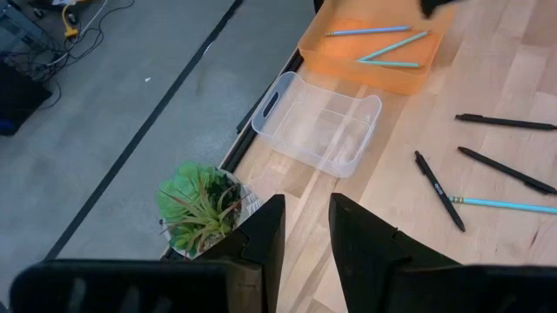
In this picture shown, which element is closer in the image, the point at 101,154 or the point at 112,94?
the point at 101,154

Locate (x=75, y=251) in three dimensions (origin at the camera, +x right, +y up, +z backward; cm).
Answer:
(-115.8, -52.1, -156.6)

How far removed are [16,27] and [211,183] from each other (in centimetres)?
295.1

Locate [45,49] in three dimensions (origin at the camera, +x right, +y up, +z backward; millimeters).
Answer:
(-1980, 919, -2342)

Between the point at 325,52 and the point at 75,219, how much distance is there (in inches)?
70.00

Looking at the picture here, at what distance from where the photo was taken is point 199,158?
5.329 feet

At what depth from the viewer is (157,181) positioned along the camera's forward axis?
1627 millimetres

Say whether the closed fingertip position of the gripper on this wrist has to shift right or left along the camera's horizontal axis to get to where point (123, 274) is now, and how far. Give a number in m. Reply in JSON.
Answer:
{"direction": "left", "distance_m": 0.029}

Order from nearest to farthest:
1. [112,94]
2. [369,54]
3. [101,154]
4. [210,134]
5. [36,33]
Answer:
[369,54] → [210,134] → [101,154] → [112,94] → [36,33]

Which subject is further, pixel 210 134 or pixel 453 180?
pixel 210 134

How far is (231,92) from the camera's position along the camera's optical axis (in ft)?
5.799

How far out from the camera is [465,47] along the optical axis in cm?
55.4

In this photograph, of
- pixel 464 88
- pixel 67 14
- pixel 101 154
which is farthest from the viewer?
pixel 67 14

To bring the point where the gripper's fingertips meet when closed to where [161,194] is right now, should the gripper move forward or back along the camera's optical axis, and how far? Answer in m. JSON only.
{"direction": "forward", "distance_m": 0.264}

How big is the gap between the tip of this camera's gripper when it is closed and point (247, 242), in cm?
4.7

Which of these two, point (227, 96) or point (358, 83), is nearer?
point (358, 83)

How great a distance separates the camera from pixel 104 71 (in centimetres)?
218.3

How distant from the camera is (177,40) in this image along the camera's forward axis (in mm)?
2124

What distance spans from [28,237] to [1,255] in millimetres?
180

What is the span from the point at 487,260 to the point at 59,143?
2443 mm

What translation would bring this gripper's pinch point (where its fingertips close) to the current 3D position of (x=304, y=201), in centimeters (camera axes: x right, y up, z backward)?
(3.1, -5.6, -39.2)

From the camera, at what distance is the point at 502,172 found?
442 millimetres

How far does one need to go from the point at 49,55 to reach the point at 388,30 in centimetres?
284.1

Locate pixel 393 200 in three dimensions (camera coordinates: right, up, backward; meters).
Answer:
(0.187, -0.069, -0.466)

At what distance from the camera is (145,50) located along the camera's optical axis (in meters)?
2.166

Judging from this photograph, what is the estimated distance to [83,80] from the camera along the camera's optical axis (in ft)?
7.215

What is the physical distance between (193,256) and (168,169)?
1.384m
